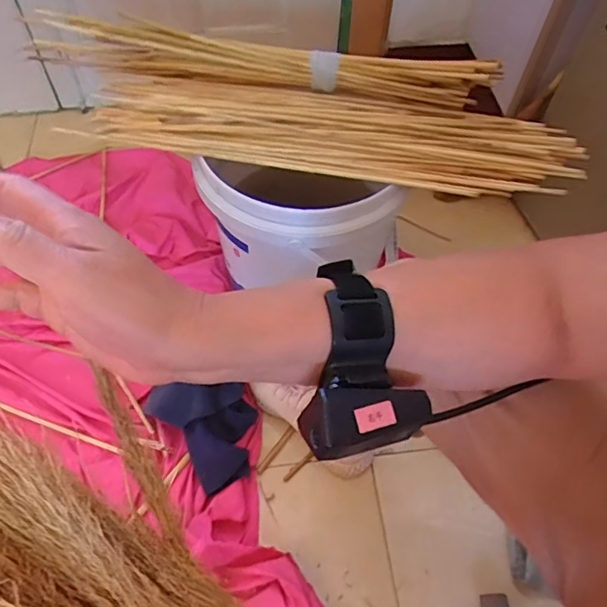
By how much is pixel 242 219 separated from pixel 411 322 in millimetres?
376

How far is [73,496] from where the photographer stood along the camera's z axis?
0.247 meters

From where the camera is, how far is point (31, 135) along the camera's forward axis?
1082 mm

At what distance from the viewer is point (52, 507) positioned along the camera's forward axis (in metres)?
0.241

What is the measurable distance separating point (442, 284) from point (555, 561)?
0.861 feet

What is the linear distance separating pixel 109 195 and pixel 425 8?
29.06 inches

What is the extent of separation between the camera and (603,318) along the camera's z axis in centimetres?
27.1

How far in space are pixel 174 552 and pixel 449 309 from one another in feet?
0.682

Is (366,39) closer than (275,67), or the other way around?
(275,67)

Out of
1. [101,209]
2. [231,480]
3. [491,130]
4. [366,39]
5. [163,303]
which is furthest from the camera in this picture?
[366,39]

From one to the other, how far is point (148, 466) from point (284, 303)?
13.2 cm

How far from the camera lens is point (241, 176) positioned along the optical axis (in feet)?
2.490

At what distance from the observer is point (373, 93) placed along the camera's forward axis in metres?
0.653

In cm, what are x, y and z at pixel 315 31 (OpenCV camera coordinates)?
(2.4, -54.3, 104.3)

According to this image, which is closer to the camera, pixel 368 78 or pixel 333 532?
pixel 368 78

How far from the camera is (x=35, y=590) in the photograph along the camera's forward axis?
242mm

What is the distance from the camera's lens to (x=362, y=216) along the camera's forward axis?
0.608m

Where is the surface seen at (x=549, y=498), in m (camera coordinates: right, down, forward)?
(0.178, 0.141, 0.382)

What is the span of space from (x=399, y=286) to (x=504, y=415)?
0.468 ft

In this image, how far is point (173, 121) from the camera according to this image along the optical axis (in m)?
0.633

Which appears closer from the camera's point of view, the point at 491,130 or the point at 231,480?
the point at 491,130

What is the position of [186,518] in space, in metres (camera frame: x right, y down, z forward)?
(-0.155, 0.284, 0.695)

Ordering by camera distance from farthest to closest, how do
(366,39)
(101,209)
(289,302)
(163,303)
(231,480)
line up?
(366,39) → (101,209) → (231,480) → (289,302) → (163,303)
